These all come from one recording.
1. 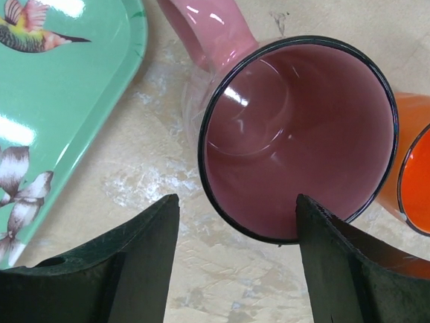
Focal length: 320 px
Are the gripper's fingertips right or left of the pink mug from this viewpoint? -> left
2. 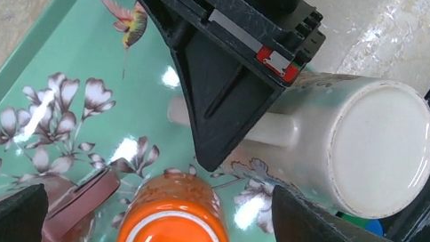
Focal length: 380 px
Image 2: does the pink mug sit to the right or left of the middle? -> left
